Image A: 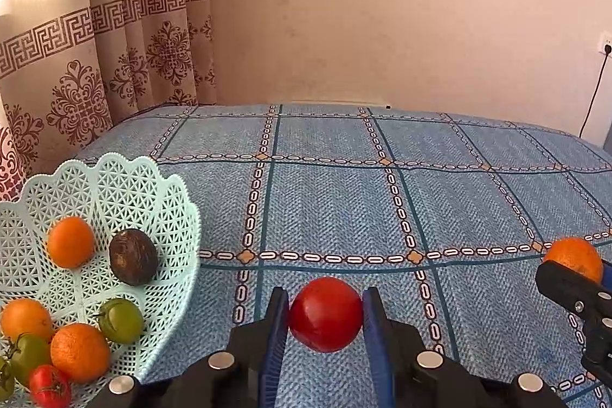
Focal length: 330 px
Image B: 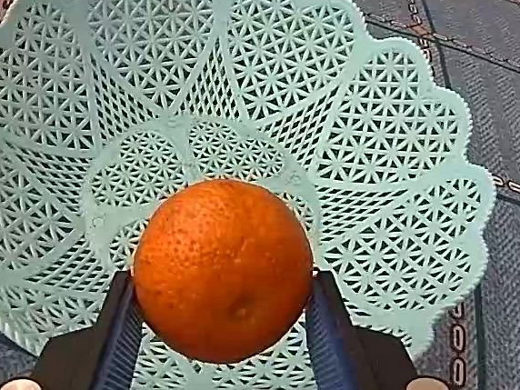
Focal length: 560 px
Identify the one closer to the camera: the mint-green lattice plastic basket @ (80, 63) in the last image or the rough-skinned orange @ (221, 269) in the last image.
the rough-skinned orange
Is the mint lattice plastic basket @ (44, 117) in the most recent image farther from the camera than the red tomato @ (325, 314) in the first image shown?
yes
